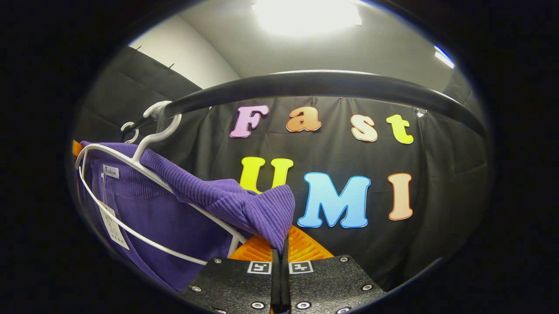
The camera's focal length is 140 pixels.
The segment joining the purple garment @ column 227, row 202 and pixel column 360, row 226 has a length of 656 mm.
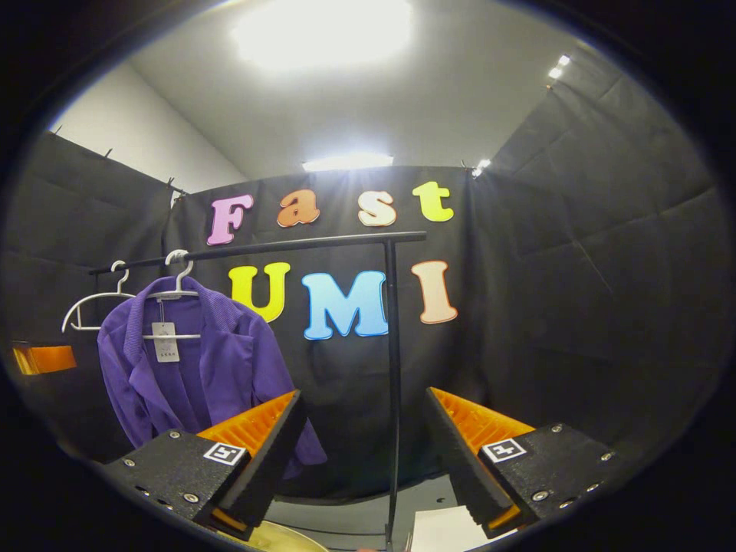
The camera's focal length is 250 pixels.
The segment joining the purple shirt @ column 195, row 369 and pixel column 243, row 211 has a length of 1054 mm.
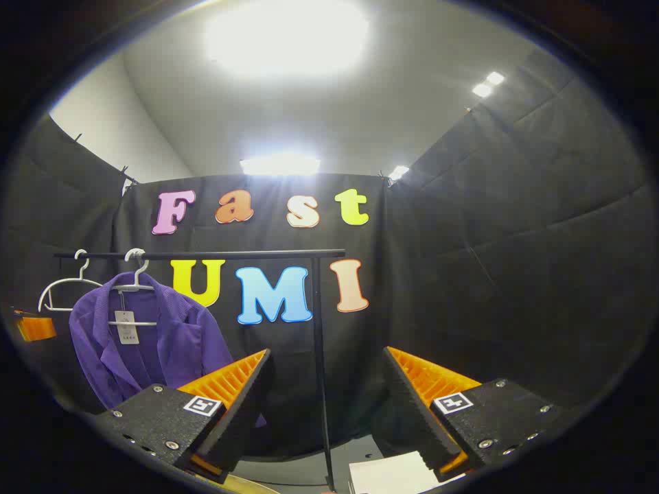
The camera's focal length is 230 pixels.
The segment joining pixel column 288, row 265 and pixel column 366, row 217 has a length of 524 mm.
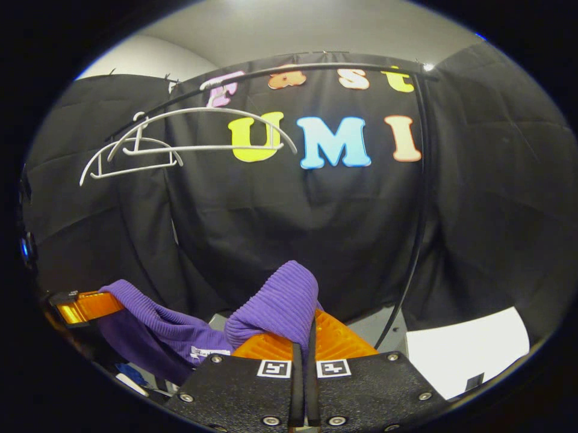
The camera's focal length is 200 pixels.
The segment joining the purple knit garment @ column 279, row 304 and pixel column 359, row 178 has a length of 889 mm.
